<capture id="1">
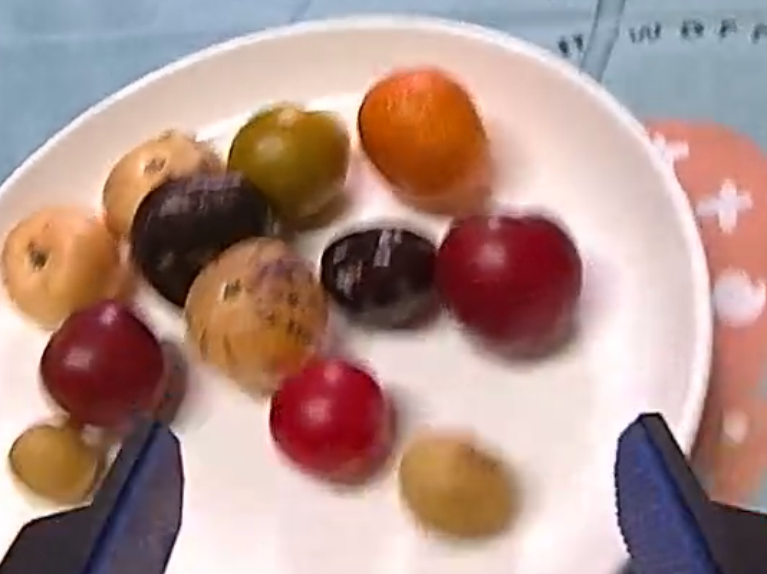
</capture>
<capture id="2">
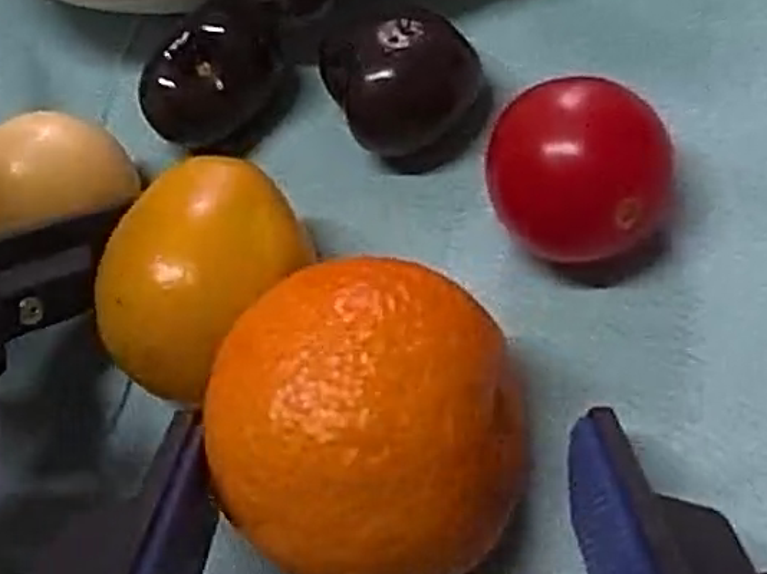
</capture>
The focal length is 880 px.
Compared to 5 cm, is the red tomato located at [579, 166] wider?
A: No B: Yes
A: No
